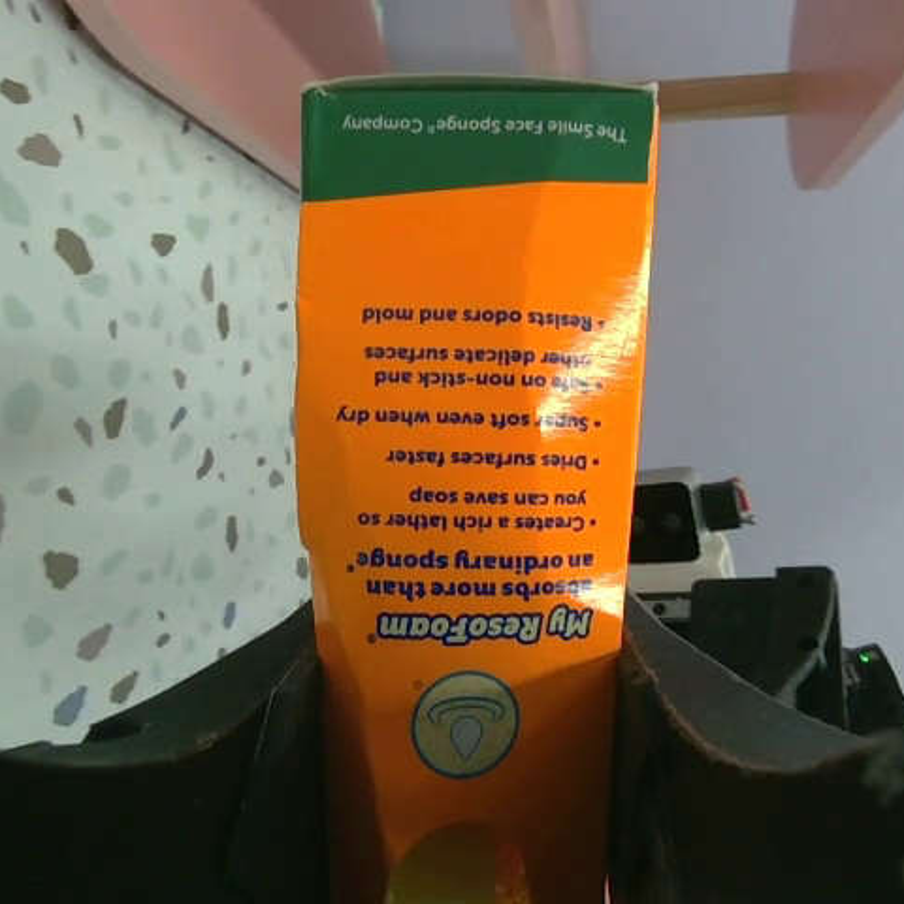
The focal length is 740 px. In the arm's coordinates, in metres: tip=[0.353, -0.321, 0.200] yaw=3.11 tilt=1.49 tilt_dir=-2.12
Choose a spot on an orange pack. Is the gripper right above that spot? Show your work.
Orange pack: pixel (479, 208)
Where the gripper would land: left of the image
Offset right in the image: about -0.067 m, ignoring height (the point only appears right of the landing spot because of the viewpoint)
Offset up in the image: about 0.042 m
Image right, in the arm's axes = (cos(yaw), sin(yaw)) = (cos(3.11), sin(3.11)) = (-1.000, 0.032)
Image up, in the arm's axes = (-sin(yaw), cos(yaw)) = (-0.032, -1.000)
Move = offset right * image right + offset up * image up = -0.067 * (-1.000, 0.032) + 0.042 * (-0.032, -1.000) = (0.066, -0.044) m
New position = tip + move = (0.353, -0.321) + (0.066, -0.044) = (0.419, -0.365) m
Distance to move = sqrt(0.066^2 + (-0.044)^2) = 0.079 m
Lined up (within 0.02 m)? 0.079 >= 0.02, so no
